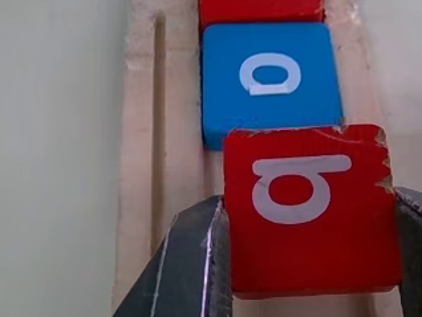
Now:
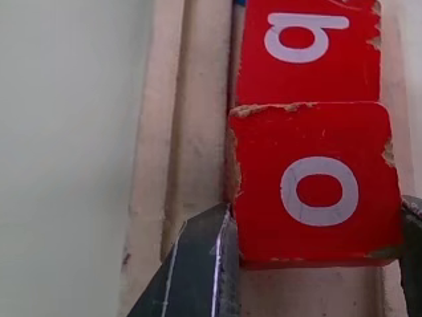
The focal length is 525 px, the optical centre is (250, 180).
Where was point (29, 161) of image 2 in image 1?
out of view
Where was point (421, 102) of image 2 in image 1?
out of view
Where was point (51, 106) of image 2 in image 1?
[23, 301]
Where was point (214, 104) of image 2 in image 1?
hidden
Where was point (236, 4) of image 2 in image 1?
[207, 153]
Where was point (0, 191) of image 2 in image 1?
out of view
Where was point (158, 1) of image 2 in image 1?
[124, 165]
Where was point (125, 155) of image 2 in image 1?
out of view
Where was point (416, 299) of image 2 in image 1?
on the gripper
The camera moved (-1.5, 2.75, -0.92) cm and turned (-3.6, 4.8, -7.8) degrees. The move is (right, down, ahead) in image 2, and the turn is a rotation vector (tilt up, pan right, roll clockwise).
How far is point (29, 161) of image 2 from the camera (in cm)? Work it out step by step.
Match in image 1: out of view, so can't triangulate
Depth by eye ≈ 10.9 cm
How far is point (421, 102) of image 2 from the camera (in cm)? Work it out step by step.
Match in image 1: out of view, so can't triangulate
Depth by eye ≈ 13.0 cm
